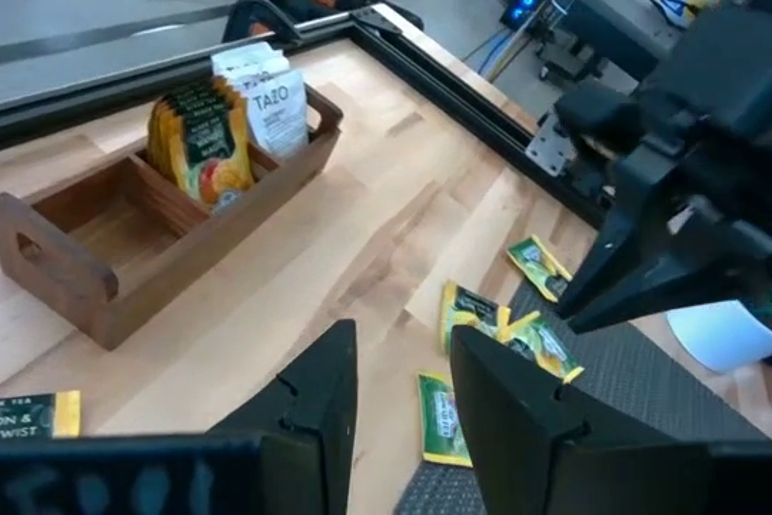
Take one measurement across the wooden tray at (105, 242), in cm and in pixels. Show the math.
Real size ≈ 21.1 cm
Edges: (18, 284), (305, 184)
Size in the image = sqrt((305 - 18)^2 + (284 - 184)^2) = 304 px
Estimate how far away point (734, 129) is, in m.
0.15
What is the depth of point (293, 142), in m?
0.38
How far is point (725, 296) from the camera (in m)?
0.21
